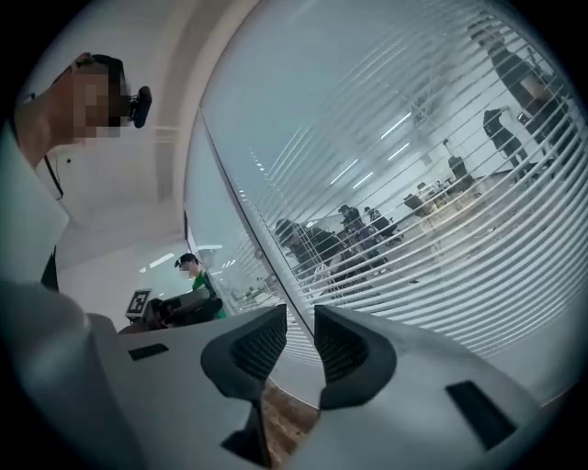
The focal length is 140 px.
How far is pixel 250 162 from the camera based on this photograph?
0.386m

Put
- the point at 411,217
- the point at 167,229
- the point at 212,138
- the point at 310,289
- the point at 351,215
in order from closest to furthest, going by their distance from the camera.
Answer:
the point at 411,217, the point at 351,215, the point at 310,289, the point at 212,138, the point at 167,229

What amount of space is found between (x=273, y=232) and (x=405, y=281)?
33.1 centimetres

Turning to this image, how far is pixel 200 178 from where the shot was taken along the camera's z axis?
69.4 cm

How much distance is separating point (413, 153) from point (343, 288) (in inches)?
11.31

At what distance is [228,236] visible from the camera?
22.75 inches

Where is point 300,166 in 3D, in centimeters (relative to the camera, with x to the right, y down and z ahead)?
(0.9, -15.5, 28.7)

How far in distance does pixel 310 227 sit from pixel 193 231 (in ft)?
4.053

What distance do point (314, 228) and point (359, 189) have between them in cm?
12.3

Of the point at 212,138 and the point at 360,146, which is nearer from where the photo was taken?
the point at 360,146

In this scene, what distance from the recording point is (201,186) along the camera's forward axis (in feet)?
2.307

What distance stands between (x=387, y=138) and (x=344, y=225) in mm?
171

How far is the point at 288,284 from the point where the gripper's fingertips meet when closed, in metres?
0.292

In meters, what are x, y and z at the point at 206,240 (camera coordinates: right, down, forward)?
(-0.620, 0.030, 0.848)

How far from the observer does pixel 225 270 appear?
719 millimetres

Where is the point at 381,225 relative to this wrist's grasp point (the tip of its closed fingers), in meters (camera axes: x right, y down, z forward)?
(0.152, -0.072, 0.108)

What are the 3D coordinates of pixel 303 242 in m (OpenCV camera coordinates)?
(0.016, 0.015, 0.331)

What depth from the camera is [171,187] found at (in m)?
1.056

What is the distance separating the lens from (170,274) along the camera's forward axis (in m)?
1.474

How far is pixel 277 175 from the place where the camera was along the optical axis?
33.2 centimetres

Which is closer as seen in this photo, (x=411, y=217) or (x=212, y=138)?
(x=411, y=217)

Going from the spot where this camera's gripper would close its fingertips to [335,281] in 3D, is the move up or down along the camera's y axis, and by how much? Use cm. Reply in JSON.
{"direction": "down", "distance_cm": 4.7}

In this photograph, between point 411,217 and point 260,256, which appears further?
point 260,256

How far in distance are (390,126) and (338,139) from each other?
95 mm

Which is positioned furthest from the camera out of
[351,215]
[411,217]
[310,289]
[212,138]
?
[212,138]

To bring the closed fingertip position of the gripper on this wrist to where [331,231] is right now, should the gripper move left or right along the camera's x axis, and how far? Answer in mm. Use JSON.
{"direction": "right", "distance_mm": 78}

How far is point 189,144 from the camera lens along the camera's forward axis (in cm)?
75.7
